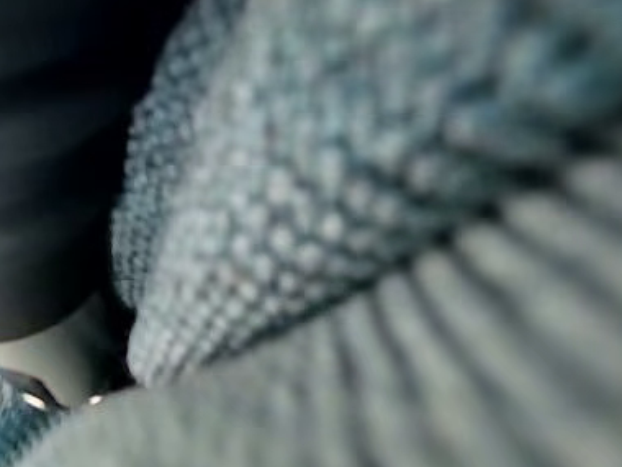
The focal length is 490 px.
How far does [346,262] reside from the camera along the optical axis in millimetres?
61

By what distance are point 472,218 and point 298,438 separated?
0.100ft

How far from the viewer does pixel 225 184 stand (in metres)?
0.061

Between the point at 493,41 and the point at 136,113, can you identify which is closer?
the point at 493,41

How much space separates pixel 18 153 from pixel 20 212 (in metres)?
0.011

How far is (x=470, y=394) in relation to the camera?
50 millimetres

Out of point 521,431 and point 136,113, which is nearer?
point 521,431

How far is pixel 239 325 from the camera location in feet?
0.219

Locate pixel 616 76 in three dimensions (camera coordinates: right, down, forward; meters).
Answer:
(0.026, -0.014, 0.046)

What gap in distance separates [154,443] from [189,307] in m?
0.019

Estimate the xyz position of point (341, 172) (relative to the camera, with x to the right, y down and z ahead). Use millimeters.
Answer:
(3, -7, 56)

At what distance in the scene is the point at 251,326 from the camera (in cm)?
6.7

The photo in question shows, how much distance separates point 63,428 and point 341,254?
0.057m

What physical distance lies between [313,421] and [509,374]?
0.77 inches

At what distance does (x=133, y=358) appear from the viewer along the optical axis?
0.080 m

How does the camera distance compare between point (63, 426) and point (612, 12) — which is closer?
point (612, 12)

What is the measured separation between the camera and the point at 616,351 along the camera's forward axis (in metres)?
0.038

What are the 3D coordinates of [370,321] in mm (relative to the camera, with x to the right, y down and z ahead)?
(7, 10, 58)

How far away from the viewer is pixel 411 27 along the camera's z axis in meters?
0.050

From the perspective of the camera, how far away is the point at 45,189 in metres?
0.073
